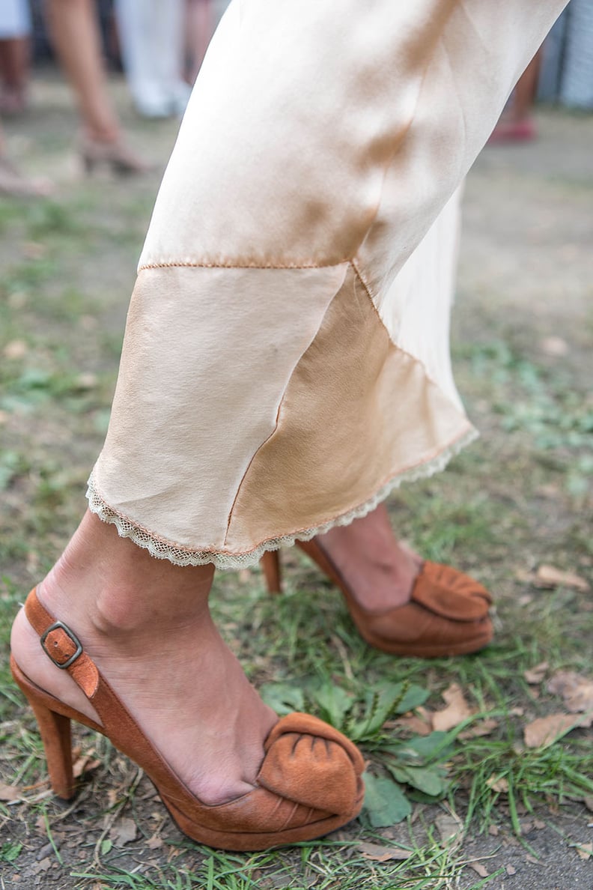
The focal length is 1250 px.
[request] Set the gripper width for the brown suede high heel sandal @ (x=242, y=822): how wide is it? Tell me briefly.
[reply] Around 3.8 in across.
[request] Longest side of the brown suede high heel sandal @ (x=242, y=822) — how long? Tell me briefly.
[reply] 9.1 in or so.
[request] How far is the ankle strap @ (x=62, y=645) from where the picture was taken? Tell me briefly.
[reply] Close to 30.2 in.
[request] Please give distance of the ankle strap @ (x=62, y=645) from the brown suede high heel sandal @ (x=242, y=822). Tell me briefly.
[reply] Around 6.2 in, point to point.
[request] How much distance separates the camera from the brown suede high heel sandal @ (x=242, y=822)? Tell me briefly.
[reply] I'd say 30.5 in.
